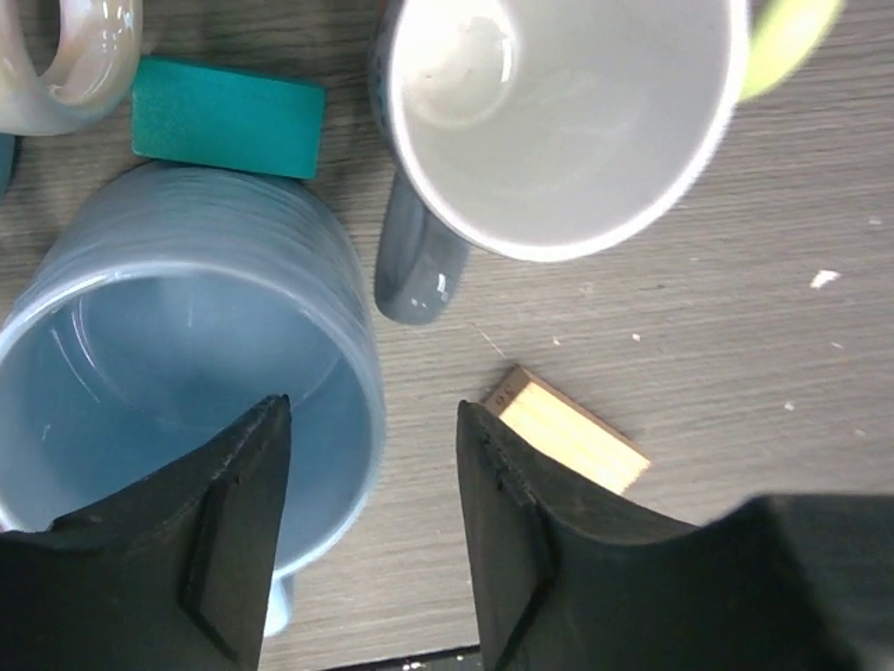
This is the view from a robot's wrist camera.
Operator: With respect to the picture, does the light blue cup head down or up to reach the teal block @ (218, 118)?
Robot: up
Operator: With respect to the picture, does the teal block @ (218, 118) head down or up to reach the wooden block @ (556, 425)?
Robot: down
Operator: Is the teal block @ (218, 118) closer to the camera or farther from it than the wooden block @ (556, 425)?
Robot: closer
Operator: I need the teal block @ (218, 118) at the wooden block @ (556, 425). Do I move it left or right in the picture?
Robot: right
